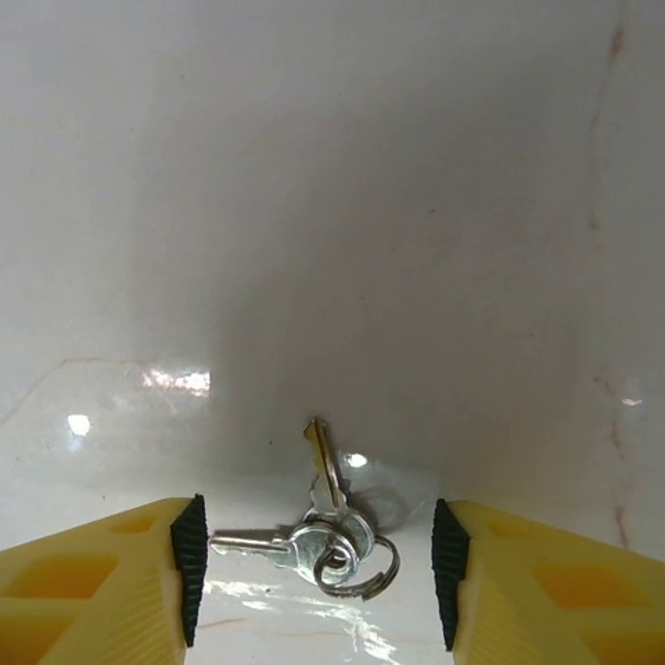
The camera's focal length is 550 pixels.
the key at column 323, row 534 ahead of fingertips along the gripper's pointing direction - 0.2 in
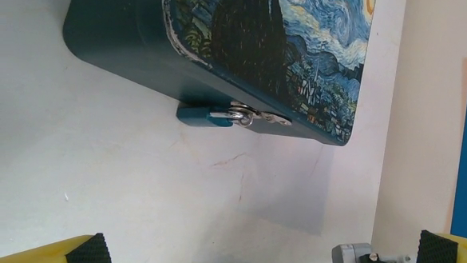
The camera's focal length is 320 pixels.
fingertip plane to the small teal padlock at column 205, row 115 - 3.7 in
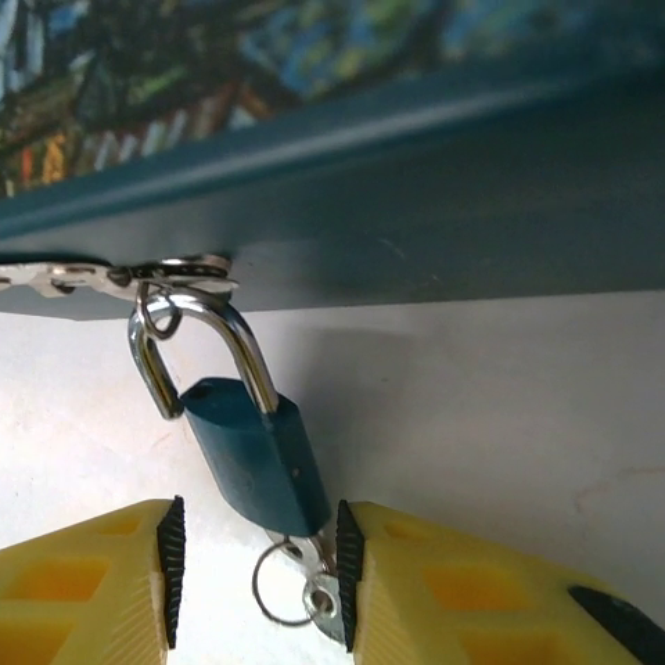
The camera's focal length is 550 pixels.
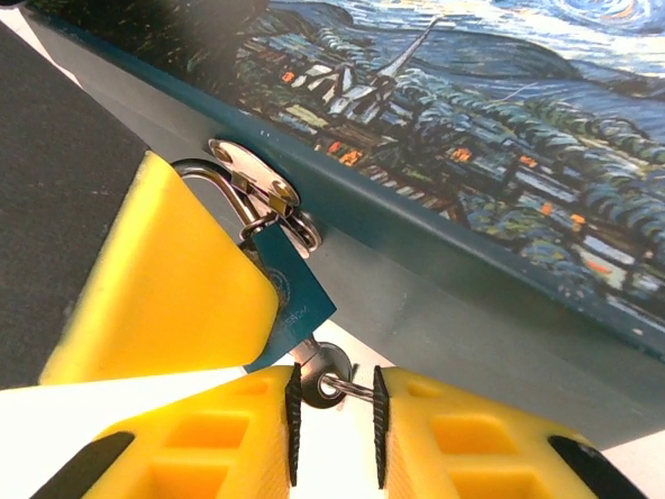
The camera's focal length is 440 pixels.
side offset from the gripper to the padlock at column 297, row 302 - 0.4 in left
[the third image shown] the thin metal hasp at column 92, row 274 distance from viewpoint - 2.8 in
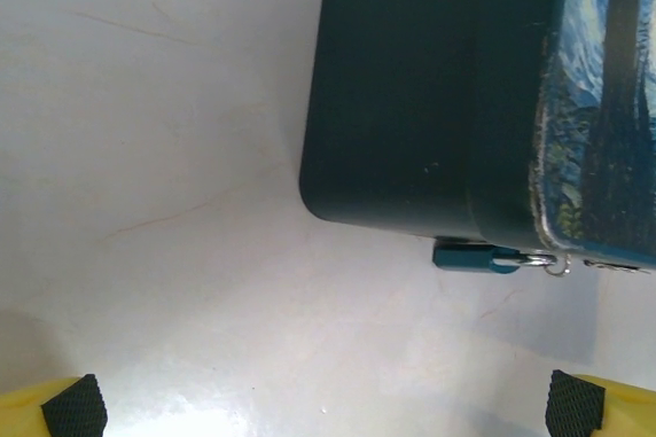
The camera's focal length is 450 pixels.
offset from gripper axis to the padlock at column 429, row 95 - 0.9 in right / 2.2 in up
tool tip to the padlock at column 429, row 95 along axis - 1.4 in
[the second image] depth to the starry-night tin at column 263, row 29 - 5.1 in
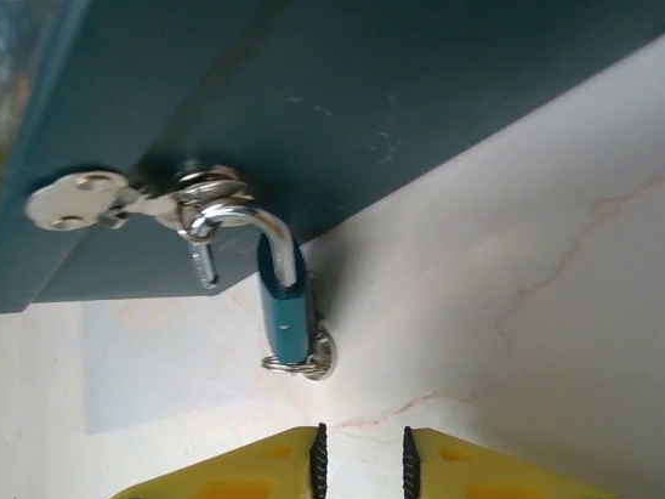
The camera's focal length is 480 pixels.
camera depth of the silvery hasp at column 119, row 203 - 3.1 in
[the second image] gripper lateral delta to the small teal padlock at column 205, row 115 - 1.2 in left
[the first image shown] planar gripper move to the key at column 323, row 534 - 0.0 in right / 0.3 in down
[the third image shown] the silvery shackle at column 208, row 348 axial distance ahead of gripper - 1.7 in
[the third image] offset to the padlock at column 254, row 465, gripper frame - 0.1 in left / 0.5 in up / 0.1 in forward
